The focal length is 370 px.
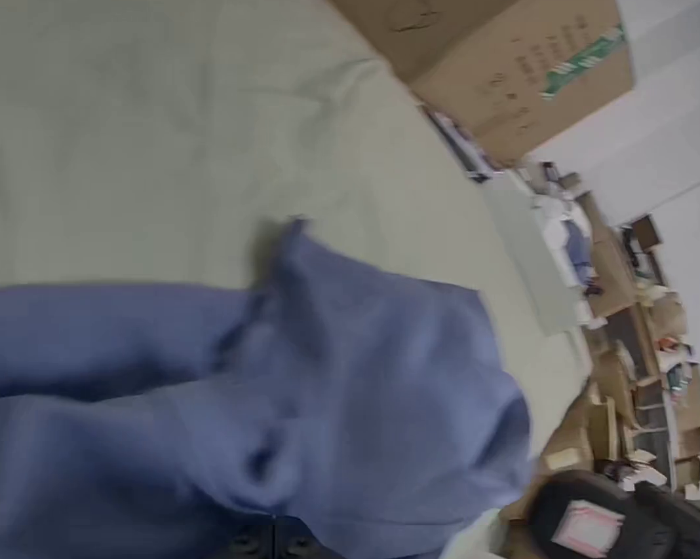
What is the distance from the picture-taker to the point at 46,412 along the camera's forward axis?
0.073 metres

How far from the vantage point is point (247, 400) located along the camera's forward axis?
0.116 meters

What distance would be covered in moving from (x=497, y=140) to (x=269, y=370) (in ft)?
3.085

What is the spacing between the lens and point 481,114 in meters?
0.771

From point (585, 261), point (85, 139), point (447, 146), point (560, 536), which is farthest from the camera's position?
point (585, 261)

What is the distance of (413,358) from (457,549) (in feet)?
0.510

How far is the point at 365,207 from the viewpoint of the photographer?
279 millimetres

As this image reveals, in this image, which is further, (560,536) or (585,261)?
(585,261)

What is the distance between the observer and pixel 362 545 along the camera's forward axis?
4.75 inches

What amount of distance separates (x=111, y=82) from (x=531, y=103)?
87.2cm

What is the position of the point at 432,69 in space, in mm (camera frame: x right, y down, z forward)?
(161, -383, 615)

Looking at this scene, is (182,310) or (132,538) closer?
(132,538)

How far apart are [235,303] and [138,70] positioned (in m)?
0.167

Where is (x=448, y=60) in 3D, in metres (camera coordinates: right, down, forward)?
(0.189, -0.398, 0.601)

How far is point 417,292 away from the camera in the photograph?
19.6 centimetres

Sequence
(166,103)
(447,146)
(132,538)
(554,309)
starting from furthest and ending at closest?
(447,146), (554,309), (166,103), (132,538)

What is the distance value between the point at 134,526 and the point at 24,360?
0.207ft

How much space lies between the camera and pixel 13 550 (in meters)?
0.053

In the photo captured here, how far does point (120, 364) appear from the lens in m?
0.103

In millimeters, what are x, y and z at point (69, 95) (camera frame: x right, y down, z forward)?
(-133, -104, 141)

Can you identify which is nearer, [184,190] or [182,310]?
[182,310]

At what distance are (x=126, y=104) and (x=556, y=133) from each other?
1.069 meters

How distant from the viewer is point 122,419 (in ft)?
0.272
